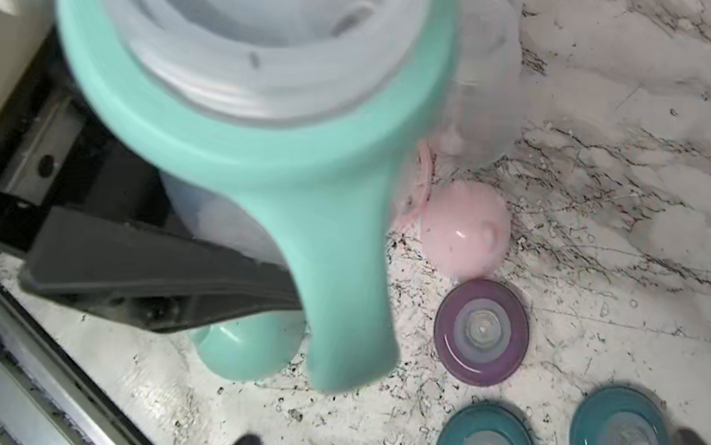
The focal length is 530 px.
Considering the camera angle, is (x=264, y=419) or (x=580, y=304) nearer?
(x=580, y=304)

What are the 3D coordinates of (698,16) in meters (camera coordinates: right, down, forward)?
(0.308, -0.173, 0.406)

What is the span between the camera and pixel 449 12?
8.7 cm

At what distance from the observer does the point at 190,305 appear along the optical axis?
0.585ft

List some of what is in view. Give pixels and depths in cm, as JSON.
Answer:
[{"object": "purple collar", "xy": [481, 332], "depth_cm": 36.0}, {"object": "pink dome cap", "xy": [463, 229], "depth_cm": 35.2}]

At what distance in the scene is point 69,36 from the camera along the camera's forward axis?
0.086 metres

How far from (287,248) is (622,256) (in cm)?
35.4

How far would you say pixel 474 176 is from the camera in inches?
16.18

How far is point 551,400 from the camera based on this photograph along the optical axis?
1.193 ft

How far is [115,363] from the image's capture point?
1.398 feet

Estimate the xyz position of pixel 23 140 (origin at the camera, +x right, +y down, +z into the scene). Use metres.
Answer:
(-0.086, -0.022, 0.163)

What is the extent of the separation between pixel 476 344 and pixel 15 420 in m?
0.316

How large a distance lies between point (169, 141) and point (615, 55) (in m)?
0.435

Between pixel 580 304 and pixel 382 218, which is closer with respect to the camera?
pixel 382 218

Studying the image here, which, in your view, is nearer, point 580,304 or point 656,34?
point 580,304

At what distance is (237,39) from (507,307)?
32.4 cm

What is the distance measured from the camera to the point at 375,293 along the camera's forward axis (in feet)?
0.330

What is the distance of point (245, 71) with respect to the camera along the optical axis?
0.078 metres
